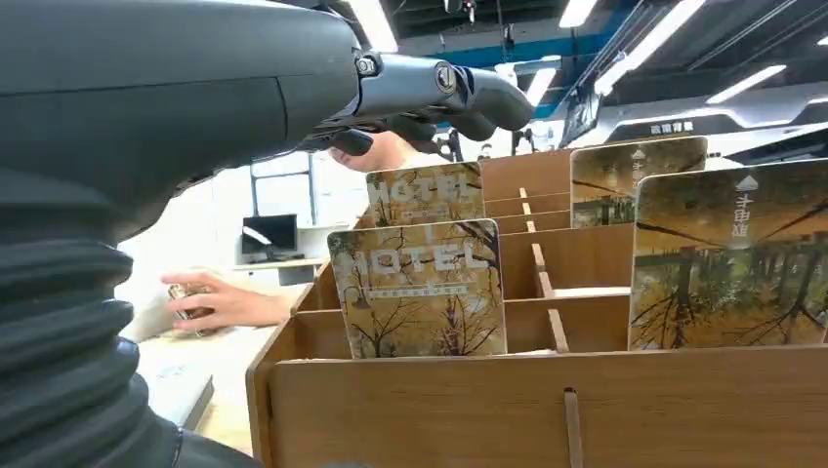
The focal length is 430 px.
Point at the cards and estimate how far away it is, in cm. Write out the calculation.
Pixel: (421, 289)
Edge pixels: (338, 297), (501, 285)
Apparent size = √((501 − 338)² + (297 − 285)²) = 163 px
Real size ≈ 5.0 cm
Depth = focal length × real size / apparent size = 430 × 5.0 / 163 = 13.2 cm
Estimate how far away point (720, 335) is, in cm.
11.4
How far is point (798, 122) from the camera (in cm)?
176.5
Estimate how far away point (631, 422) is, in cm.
10.8
